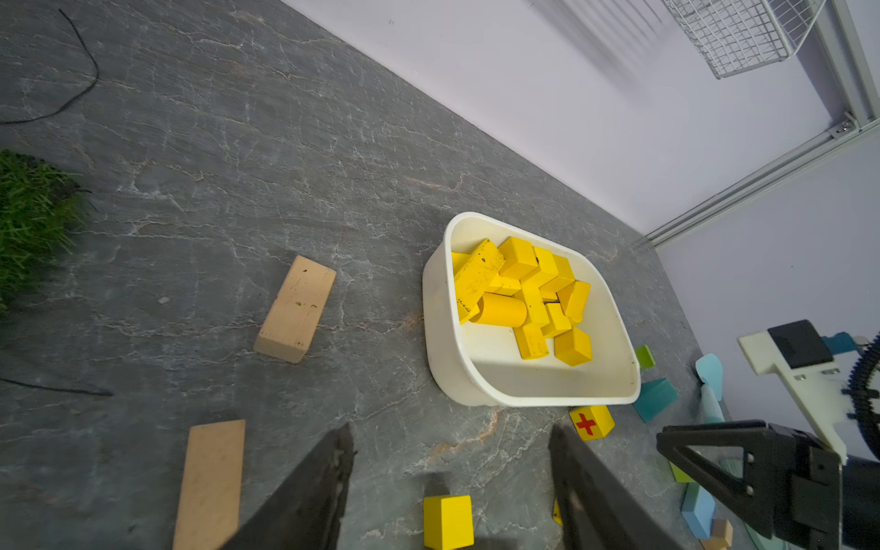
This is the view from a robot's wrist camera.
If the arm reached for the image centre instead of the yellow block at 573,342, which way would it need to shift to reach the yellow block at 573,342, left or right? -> right
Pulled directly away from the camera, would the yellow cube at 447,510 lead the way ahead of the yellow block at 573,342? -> no
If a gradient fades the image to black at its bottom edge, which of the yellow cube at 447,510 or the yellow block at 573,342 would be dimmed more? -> the yellow cube
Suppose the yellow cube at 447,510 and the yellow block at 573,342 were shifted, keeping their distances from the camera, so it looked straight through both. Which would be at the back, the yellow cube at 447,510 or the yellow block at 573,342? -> the yellow block
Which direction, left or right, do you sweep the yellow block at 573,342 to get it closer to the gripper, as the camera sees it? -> left
